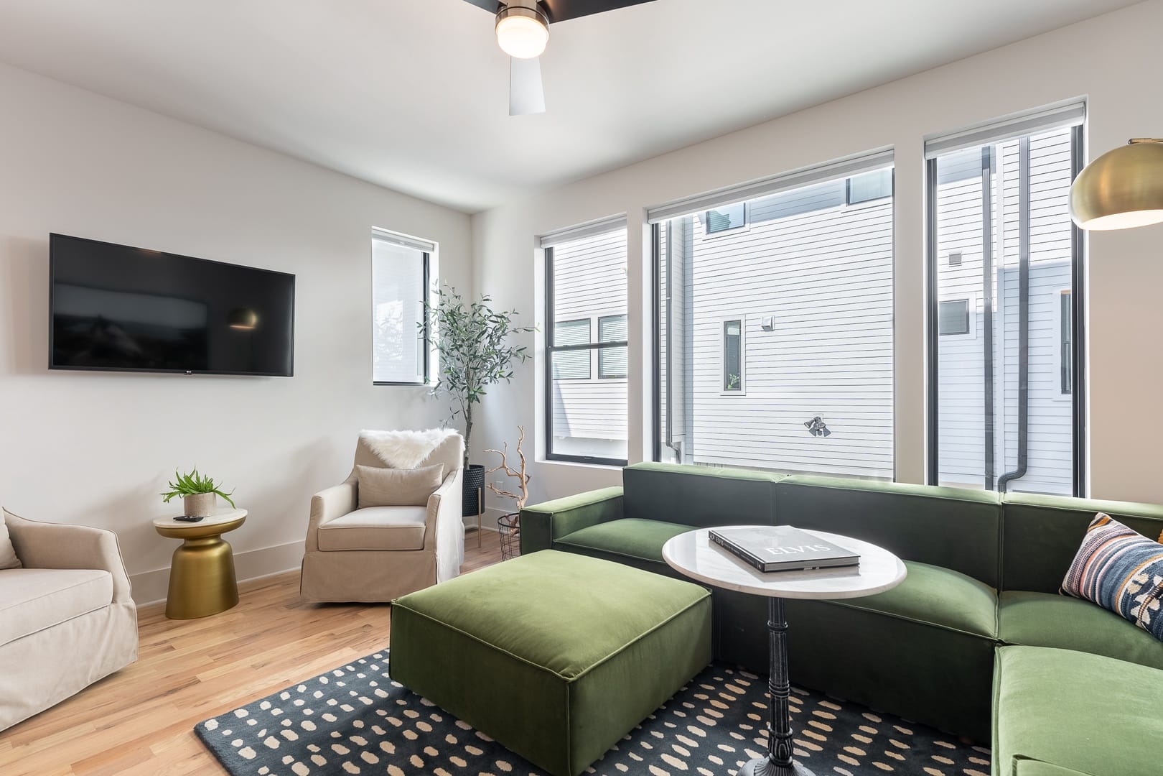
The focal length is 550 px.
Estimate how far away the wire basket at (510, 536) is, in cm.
394.5
